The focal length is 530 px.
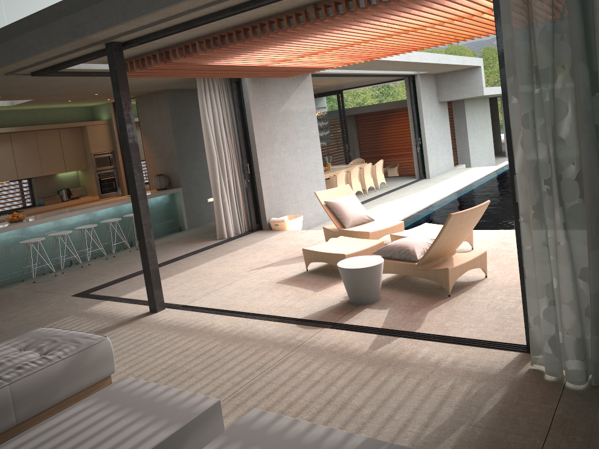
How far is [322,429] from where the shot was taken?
2.83 m

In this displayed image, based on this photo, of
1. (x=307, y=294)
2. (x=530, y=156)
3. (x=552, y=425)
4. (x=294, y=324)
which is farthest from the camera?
(x=307, y=294)

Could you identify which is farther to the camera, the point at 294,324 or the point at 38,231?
the point at 38,231

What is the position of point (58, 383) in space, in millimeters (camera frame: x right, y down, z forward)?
(-1701, 1116, 3860)

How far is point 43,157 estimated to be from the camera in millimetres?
11048

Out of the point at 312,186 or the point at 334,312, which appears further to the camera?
the point at 312,186

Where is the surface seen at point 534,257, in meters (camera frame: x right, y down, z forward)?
(1.48, 0.21, 3.39)

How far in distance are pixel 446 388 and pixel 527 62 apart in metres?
2.11

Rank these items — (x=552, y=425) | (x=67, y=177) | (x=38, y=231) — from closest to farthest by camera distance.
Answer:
1. (x=552, y=425)
2. (x=38, y=231)
3. (x=67, y=177)

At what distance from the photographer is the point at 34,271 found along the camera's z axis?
881 cm

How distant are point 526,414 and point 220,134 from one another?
7441mm

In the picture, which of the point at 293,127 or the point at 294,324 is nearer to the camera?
the point at 294,324

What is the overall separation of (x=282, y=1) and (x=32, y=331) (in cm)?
363

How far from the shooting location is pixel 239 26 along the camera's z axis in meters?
5.53

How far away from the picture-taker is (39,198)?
11.4 m

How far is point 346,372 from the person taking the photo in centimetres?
397

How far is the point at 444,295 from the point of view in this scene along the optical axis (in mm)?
5318

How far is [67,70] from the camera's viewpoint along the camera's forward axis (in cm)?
684

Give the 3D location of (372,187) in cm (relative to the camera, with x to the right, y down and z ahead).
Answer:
(224, -114, 1629)

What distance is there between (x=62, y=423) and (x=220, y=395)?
105 cm

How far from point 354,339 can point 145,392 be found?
5.79 ft

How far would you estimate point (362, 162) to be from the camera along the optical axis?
17.1 m

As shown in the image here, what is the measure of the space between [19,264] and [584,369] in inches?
321
